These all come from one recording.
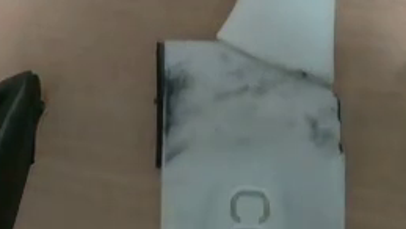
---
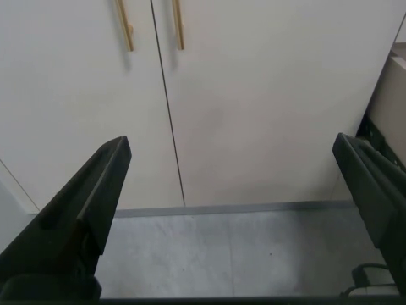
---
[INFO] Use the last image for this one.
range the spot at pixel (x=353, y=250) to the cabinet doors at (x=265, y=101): 542 mm.
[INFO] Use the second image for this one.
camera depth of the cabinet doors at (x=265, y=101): 553 mm.
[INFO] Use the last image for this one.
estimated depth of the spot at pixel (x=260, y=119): 584 mm.
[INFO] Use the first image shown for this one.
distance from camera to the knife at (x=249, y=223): 129 mm.
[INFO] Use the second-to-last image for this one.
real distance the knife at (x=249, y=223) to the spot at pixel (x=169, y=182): 22 mm.
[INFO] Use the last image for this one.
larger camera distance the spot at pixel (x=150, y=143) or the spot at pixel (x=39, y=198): The spot at pixel (x=39, y=198).
